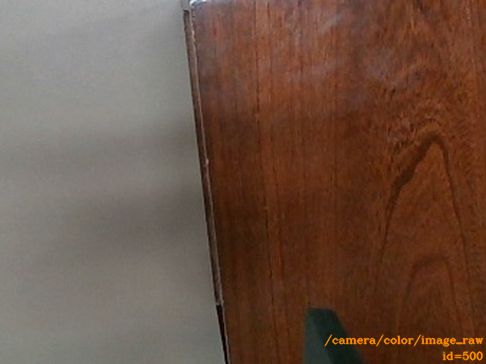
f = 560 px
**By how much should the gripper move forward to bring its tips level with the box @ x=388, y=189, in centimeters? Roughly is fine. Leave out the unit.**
22

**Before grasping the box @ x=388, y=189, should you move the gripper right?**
Yes.

